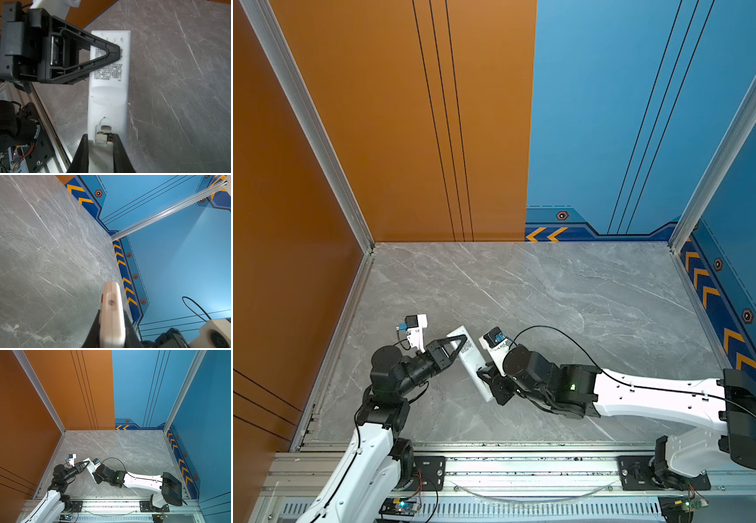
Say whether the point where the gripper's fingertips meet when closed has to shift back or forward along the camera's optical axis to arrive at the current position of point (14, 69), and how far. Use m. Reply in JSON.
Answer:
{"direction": "back", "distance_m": 0.024}

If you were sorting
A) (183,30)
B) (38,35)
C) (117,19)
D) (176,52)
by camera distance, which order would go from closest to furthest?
(38,35) < (176,52) < (183,30) < (117,19)

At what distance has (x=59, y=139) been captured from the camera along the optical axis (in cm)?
26.0

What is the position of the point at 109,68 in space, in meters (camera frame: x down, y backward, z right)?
(-0.020, -0.113, -0.008)

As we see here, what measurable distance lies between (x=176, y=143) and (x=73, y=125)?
0.845ft

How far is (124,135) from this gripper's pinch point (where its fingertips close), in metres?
0.03

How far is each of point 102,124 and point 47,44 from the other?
10.0 centimetres

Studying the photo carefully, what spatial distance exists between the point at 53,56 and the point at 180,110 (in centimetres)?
29.0

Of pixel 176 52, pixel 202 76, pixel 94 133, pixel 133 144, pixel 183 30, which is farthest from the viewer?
pixel 183 30

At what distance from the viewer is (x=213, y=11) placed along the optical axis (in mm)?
393

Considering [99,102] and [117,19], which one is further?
[117,19]

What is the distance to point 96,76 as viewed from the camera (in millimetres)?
112

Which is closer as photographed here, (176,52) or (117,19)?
(176,52)

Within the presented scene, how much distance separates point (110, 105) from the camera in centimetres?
11.4

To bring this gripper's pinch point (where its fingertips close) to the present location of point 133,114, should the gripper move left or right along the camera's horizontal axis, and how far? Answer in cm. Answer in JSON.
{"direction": "right", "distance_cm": 5.7}

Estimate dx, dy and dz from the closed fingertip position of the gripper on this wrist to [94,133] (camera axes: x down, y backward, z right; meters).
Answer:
(0.004, -0.019, -0.012)

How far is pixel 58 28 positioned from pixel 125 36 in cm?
7.4

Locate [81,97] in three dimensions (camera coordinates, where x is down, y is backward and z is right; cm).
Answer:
(3.4, -30.6, -11.1)

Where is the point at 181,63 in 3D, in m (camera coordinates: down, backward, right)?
(-0.066, -0.317, 0.193)

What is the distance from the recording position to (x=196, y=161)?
21.9cm

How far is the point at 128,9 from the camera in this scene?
480 mm

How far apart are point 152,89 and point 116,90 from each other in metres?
0.20

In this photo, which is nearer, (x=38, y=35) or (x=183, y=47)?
(x=38, y=35)

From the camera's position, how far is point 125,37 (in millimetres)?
113

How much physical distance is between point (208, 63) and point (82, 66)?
362mm

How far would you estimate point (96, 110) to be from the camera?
11.3 centimetres

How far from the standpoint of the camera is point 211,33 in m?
0.35
